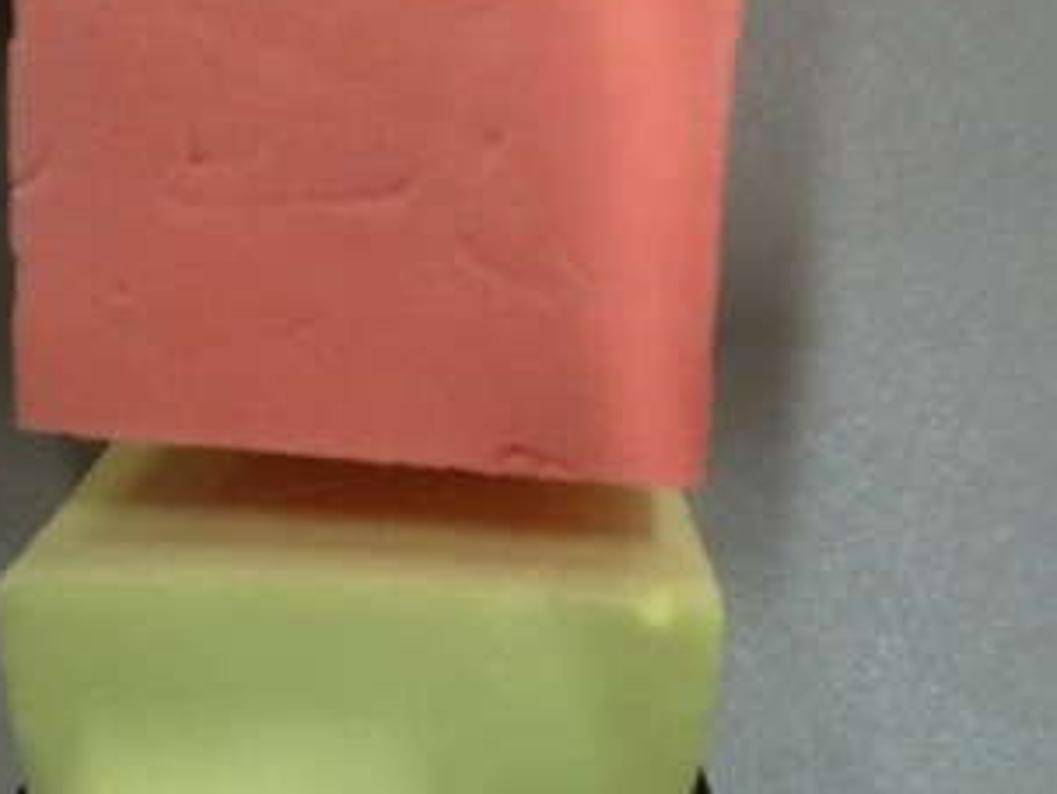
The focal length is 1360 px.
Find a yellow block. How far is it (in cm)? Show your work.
Pixel: (365, 725)
Endpoints: (29, 788), (687, 788)
Apparent size = 687 − 29 = 658 px
Actual size ≈ 5.9 cm
Depth = focal length × actual size / apparent size = 1360 × 5.9 / 658 = 12.2 cm
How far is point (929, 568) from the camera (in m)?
0.17
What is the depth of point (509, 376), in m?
0.11
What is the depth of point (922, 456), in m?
0.17
